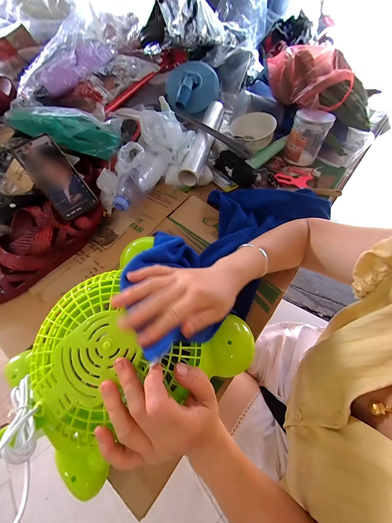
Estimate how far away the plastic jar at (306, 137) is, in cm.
51.1
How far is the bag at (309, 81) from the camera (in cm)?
52.9
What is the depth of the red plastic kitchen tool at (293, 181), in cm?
52.1
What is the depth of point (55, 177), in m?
0.40
